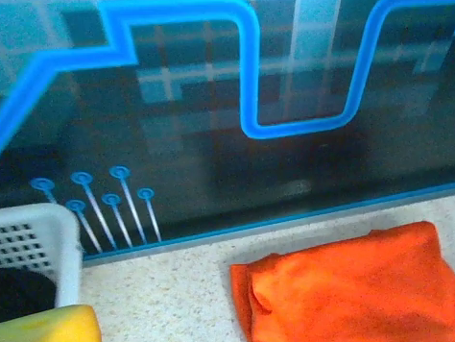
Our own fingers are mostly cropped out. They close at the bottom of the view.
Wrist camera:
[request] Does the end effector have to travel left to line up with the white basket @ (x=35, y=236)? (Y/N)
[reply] Y
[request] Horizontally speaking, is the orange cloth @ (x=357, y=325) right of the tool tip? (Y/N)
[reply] Y
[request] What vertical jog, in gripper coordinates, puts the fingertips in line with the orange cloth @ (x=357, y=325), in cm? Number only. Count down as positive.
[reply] 23.7
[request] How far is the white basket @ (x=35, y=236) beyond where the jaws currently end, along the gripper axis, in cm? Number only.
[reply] 24.7
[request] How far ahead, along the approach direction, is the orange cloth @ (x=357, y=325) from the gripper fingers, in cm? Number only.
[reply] 22.5
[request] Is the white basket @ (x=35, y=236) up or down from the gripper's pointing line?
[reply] down
